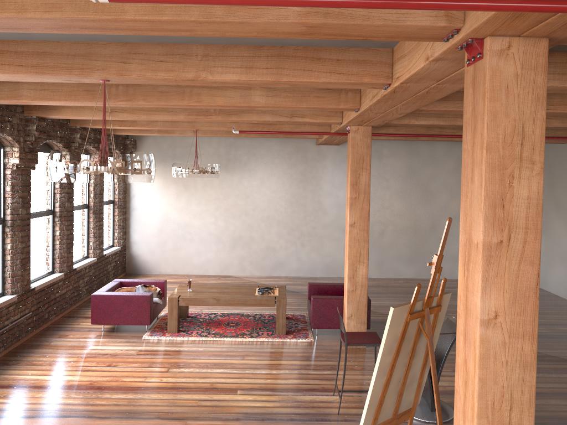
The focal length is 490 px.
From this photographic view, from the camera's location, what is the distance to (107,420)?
472 centimetres

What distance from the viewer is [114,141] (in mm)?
9850

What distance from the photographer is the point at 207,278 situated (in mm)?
11143

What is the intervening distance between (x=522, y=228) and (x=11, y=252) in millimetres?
6475

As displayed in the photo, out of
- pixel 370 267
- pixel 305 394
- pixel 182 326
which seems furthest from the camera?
pixel 370 267

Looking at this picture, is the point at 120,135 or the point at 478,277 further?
the point at 120,135

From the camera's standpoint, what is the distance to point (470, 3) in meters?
1.76

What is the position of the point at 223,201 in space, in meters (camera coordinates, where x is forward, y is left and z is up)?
(11.42, 1.39, -0.26)

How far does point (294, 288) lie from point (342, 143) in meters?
3.24

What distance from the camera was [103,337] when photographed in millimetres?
7064

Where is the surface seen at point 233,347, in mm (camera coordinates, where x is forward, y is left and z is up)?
(6763, 691, -2172)

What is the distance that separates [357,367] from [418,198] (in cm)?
611

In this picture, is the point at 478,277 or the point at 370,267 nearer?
the point at 478,277

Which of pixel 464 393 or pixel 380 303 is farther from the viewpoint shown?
pixel 380 303

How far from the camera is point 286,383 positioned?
564 centimetres

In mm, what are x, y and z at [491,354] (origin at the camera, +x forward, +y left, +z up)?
(2376, -1010, -800)

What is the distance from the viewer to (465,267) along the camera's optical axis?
2.54 meters

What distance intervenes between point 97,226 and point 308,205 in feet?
15.1

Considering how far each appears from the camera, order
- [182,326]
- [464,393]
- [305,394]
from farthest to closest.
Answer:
[182,326] → [305,394] → [464,393]

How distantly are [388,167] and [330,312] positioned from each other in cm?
518

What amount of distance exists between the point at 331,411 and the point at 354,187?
293 centimetres

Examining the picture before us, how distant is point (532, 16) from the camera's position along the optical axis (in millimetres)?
2044

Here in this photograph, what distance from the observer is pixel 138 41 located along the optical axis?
12.2 ft
